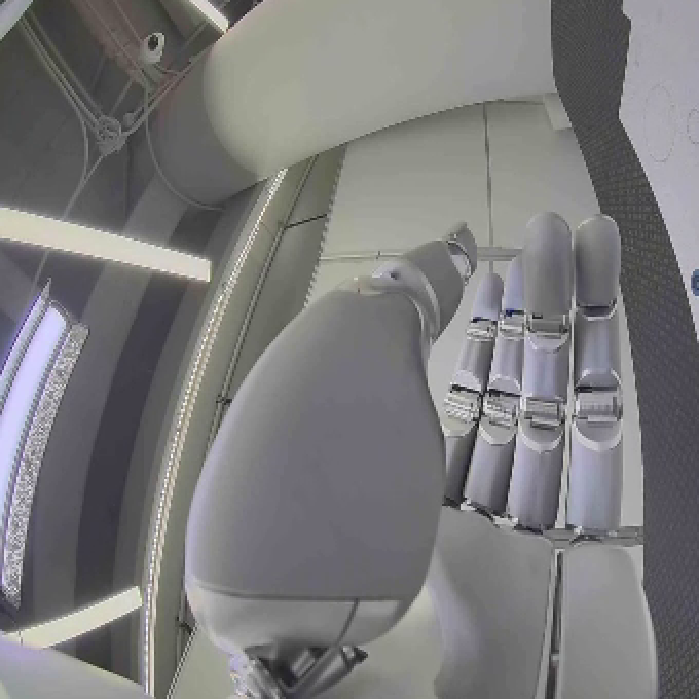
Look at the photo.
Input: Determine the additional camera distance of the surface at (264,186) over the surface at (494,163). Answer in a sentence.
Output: The front-to-back separation from the surface at (494,163) back to the surface at (264,186) is 0.80 meters.
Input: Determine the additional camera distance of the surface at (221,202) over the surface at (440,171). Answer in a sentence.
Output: The front-to-back separation from the surface at (440,171) back to the surface at (221,202) is 0.76 meters.
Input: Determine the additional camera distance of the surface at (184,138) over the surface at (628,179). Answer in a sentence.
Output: The front-to-back separation from the surface at (628,179) back to the surface at (184,138) is 1.21 meters.
